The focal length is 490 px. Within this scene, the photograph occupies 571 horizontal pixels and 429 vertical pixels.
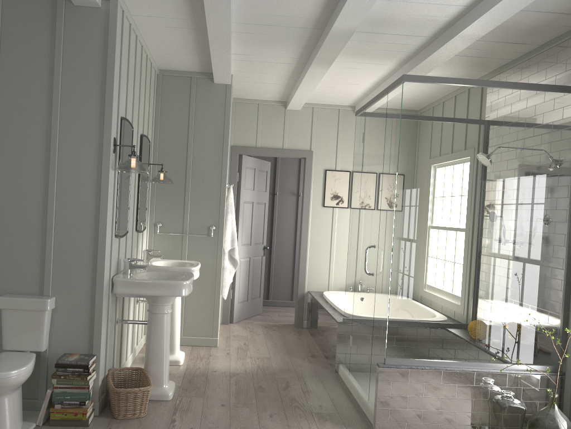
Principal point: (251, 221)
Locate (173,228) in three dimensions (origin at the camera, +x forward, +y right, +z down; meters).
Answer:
(5.03, -0.79, 0.06)

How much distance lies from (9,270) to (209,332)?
7.60 feet

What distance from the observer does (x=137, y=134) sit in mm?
4119

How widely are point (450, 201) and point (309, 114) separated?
313 cm

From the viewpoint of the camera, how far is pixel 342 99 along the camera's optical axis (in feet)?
19.0

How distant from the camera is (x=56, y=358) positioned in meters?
3.26

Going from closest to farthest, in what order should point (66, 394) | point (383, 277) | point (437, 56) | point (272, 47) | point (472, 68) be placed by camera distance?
1. point (66, 394)
2. point (383, 277)
3. point (437, 56)
4. point (272, 47)
5. point (472, 68)

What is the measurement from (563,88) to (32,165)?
3528 mm

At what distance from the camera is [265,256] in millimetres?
7417

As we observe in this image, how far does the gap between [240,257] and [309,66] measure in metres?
2.70

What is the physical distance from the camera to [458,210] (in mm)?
3256

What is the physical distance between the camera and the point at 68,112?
10.6 ft

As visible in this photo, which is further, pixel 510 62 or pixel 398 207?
pixel 510 62

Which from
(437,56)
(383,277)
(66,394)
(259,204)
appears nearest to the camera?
(66,394)

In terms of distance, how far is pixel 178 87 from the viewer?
16.4 feet

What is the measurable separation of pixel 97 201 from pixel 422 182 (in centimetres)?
215

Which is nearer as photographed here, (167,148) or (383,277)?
(383,277)

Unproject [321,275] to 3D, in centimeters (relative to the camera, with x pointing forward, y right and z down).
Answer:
(614, 88, 66)

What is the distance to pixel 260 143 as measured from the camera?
6.06 metres

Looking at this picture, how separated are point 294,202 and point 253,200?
117 cm

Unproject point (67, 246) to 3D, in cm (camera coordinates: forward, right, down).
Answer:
(325, -121, 16)

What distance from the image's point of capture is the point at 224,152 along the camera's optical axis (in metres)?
5.02
